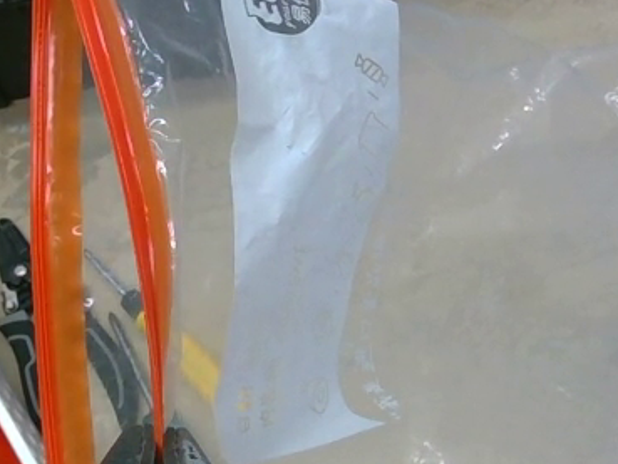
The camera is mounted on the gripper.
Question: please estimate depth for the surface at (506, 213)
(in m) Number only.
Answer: 0.404

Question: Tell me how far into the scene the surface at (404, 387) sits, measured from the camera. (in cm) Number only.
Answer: 35.6

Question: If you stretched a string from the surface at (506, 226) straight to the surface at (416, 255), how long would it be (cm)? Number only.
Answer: 4.7

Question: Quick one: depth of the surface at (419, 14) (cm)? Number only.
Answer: 49.9

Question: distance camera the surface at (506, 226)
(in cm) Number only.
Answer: 39.9

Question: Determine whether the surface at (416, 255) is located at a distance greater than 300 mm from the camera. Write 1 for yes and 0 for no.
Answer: 1

